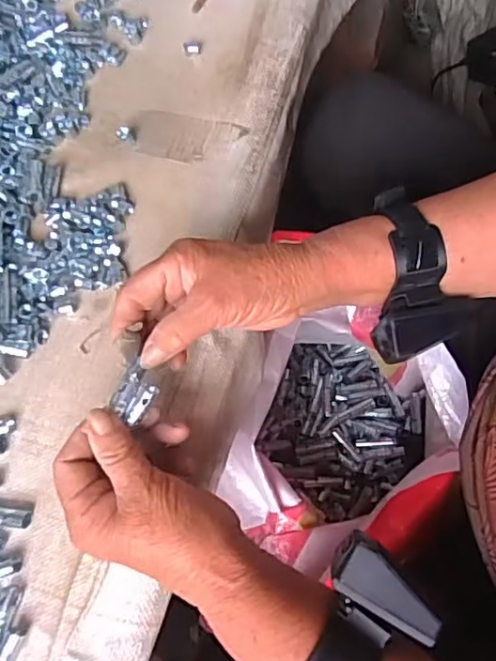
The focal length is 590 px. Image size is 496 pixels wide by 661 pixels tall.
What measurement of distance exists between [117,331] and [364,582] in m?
0.20

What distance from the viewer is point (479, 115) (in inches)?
26.90

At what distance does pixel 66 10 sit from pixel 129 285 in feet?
1.08

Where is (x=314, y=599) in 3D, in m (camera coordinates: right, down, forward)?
(0.040, 0.150, 0.331)

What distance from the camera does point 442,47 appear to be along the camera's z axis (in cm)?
72.1

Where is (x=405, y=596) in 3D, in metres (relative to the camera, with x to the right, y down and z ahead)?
(0.091, 0.150, 0.327)

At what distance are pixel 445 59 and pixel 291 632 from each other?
68.3 cm

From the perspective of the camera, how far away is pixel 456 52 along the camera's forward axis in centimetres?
69.4

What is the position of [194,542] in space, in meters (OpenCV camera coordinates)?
(-0.025, 0.113, 0.327)

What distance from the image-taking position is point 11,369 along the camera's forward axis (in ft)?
1.48

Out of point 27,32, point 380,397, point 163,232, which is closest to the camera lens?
point 163,232

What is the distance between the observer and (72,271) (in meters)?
0.46

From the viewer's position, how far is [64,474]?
35.2cm

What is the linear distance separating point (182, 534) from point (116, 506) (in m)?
0.04

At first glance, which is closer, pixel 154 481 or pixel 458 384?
pixel 154 481

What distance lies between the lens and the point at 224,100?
1.592 ft

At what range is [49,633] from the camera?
393mm

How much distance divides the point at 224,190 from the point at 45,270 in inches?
5.69

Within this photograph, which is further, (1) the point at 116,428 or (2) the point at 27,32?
(2) the point at 27,32

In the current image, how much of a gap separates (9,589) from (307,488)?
302 millimetres

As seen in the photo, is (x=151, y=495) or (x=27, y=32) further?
(x=27, y=32)

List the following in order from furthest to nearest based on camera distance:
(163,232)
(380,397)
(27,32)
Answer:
(380,397) > (27,32) > (163,232)

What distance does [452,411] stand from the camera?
19.06 inches
